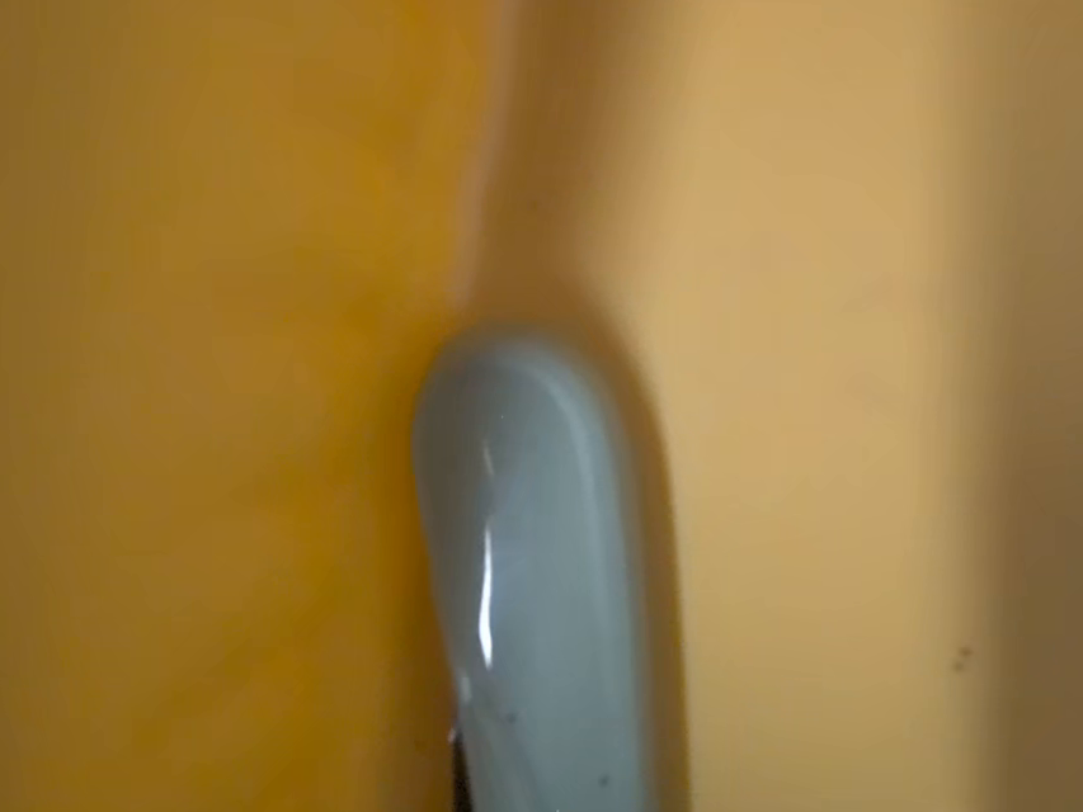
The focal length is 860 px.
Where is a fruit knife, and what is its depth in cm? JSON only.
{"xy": [540, 654], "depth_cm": 9.0}
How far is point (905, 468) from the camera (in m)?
0.09
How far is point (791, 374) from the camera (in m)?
0.09
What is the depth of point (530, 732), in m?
0.09
